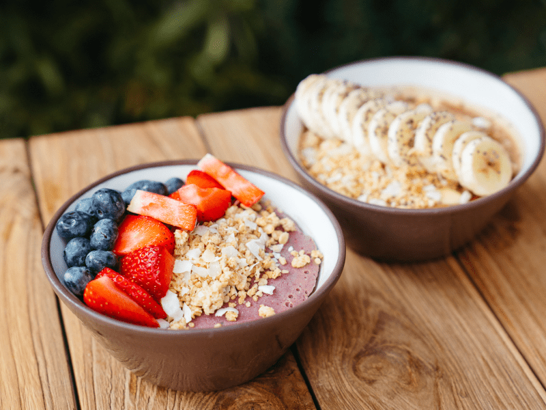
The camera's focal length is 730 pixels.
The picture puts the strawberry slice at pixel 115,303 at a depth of 13 inches.
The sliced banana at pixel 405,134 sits 17 inches from the camera.
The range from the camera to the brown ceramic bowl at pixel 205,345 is 13 inches.
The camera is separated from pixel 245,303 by 14 inches.
